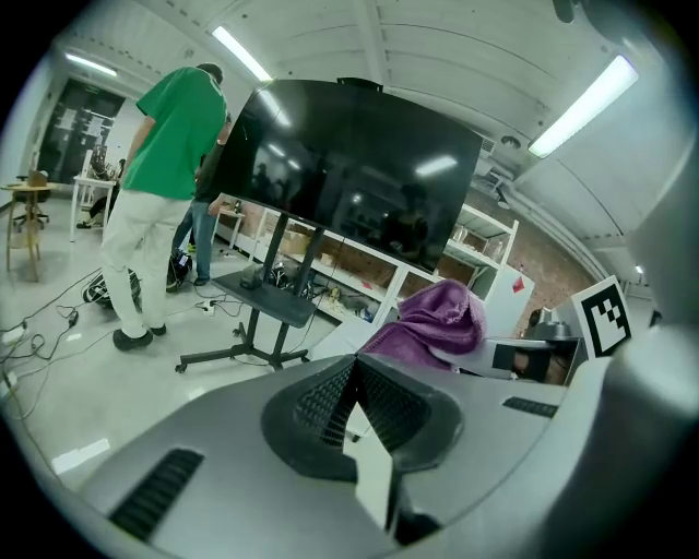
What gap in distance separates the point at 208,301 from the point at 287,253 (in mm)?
1021

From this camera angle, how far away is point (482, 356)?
9.9 cm

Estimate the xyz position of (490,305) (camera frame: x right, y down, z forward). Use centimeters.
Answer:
(152.4, 33.3, 149.8)

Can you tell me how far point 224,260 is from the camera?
2332 millimetres

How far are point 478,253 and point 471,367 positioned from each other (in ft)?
6.073

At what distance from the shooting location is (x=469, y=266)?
205.7 centimetres

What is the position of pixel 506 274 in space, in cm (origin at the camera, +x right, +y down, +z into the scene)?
(167.9, -0.6, 142.5)

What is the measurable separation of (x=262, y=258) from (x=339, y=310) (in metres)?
1.960

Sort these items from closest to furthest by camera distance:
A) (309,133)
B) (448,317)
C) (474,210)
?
(448,317) → (309,133) → (474,210)

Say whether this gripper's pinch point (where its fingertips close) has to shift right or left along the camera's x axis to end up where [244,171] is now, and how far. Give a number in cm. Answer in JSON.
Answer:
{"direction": "left", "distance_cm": 54.8}

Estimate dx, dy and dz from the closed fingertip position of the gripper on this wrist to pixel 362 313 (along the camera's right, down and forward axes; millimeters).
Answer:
(110, 439, 1946)

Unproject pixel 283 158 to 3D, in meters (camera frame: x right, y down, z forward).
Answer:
(-0.317, -0.533, 0.631)

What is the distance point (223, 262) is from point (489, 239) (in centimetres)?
396.0

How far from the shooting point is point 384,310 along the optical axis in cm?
176.6

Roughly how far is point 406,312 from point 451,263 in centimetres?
239.3

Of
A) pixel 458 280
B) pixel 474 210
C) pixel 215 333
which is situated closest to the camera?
pixel 215 333

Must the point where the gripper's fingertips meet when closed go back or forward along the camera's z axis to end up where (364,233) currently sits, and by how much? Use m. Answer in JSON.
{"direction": "forward", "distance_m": 0.560}

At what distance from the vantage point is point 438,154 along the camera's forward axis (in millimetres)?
568

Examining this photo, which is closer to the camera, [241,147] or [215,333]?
[241,147]

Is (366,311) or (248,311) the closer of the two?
(248,311)

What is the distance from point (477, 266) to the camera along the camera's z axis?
1.961 m

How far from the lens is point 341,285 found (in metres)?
2.569

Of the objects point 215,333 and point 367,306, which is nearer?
point 215,333

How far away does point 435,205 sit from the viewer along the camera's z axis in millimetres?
616

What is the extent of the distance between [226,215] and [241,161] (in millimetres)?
3496

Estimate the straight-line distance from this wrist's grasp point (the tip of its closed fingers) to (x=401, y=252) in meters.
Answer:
0.611

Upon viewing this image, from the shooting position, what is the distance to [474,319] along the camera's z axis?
0.324ft
